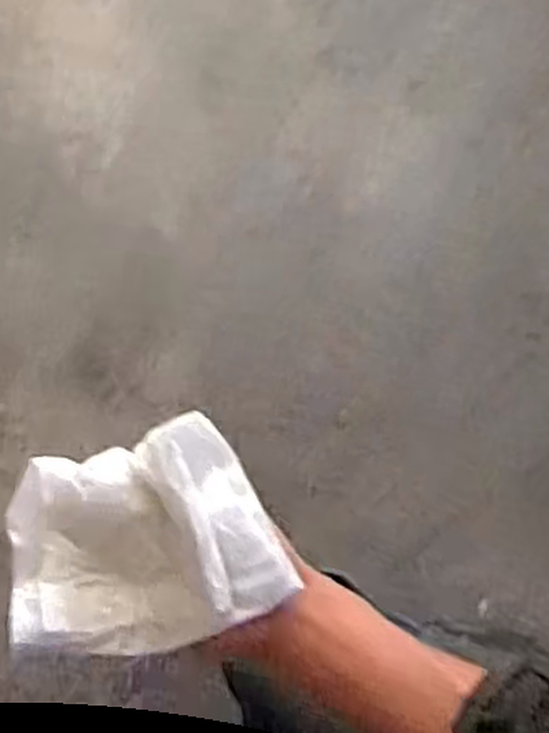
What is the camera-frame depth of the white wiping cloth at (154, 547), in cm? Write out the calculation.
Edges: (10, 581), (303, 583)
Actual span parallel to the image plane ≈ 16.9 cm
Span in pixels = √((303 - 10)² + (583 - 581)²) = 293 px
Focal length ≈ 920 px
Depth = focal length × actual span / span in pixels = 920 × 16.9 / 293 = 53.1 cm
